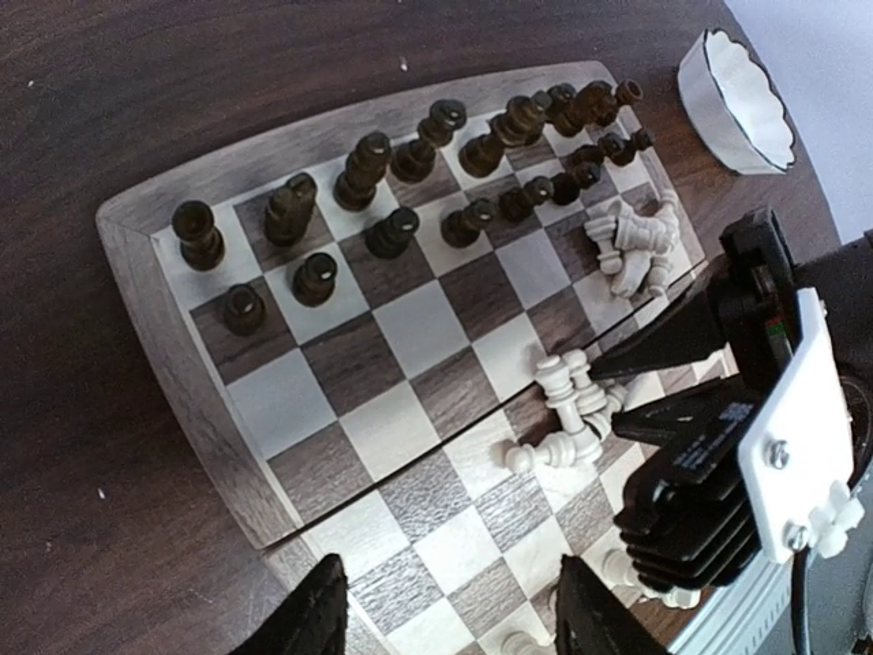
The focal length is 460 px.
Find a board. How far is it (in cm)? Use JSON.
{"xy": [302, 412], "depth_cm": 15.8}
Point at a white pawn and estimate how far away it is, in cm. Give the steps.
Position in the image: (592, 399)
Opposite edges: (574, 349), (594, 411)
Apparent size = √((594 - 574)² + (411 - 349)²) = 65 px
True size ≈ 3.0 cm
Distance from the camera = focal length × true size / apparent size = 460 × 3.0 / 65 = 21.2 cm
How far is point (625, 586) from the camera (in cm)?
20.8
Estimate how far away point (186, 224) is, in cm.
12.0
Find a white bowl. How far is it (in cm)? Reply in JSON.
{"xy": [707, 92], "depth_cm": 27.9}
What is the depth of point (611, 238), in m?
0.21
